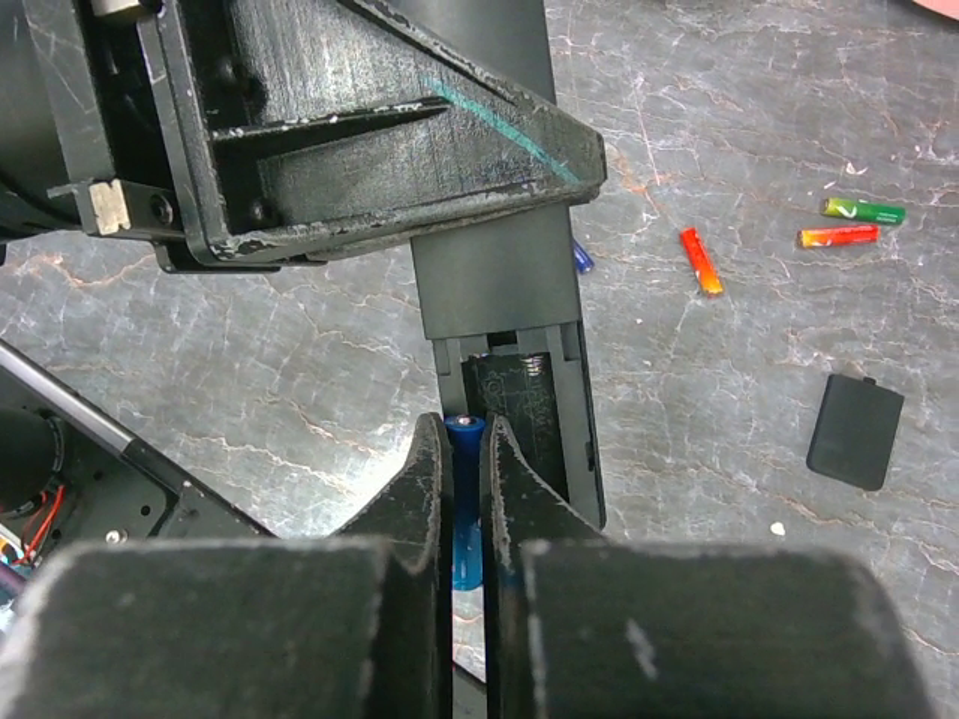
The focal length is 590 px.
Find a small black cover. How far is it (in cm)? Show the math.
Position in the image: (850, 448)
Opposite edges: (842, 482), (870, 377)
Apparent span = √((870 − 842)² + (482 − 377)²) = 109 px
Actual span ≈ 6.1 cm
Distance from the camera = focal length × actual span ÷ apparent span = 590 × 6.1 ÷ 109 = 33.0 cm
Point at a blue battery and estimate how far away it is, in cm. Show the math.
Position in the image: (465, 427)
Opposite edges: (465, 415), (465, 589)
Apparent span = 589 − 415 = 174 px
Actual span ≈ 3.9 cm
Distance from the camera = focal length × actual span ÷ apparent span = 590 × 3.9 ÷ 174 = 13.2 cm
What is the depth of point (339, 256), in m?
0.17
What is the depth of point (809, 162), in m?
0.36
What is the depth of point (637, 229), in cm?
36.4
